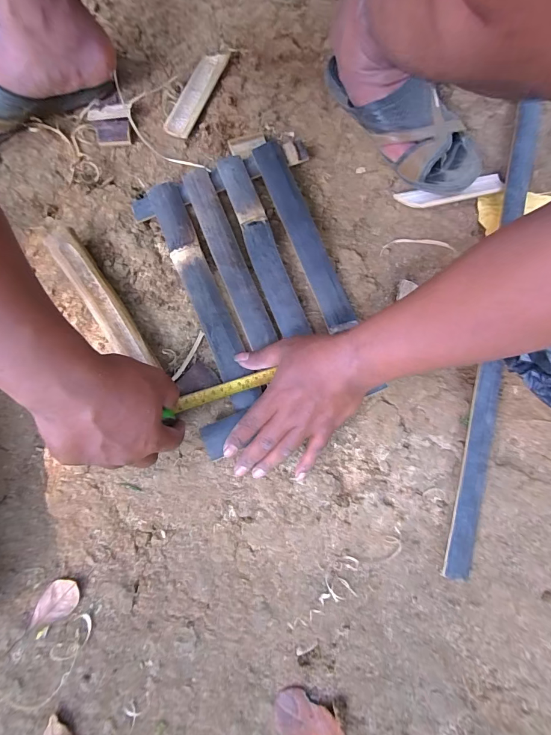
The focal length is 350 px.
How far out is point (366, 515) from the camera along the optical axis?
0.38 m

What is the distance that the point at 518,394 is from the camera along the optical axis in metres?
0.42

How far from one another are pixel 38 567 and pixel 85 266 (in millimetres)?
335

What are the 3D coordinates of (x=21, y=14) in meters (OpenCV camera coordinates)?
(-0.269, -0.373, 0.369)

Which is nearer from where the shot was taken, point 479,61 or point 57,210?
point 479,61

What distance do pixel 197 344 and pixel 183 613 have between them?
0.29m

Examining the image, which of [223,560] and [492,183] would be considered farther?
[492,183]

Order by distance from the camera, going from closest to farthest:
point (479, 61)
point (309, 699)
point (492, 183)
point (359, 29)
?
1. point (479, 61)
2. point (309, 699)
3. point (359, 29)
4. point (492, 183)

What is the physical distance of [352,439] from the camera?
1.308ft

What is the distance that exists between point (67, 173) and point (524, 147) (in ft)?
2.00

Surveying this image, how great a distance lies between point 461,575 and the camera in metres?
0.36

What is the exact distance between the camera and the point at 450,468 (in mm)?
388

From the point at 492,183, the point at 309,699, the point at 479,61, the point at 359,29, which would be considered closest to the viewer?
the point at 479,61

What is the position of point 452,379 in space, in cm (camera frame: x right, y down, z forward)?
(21.2, 1.4, 42.0)

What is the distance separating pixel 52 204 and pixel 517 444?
65.4 centimetres

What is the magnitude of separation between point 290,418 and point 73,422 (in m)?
0.19

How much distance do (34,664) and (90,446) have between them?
26.5 cm

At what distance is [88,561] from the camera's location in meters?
0.37

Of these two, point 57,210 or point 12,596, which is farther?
point 57,210

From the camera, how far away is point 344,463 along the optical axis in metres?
0.39

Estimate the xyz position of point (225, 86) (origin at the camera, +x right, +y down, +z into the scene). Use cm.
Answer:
(-7.1, -40.2, 50.0)

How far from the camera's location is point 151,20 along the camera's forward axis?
517 millimetres

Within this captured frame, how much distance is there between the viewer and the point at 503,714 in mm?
347
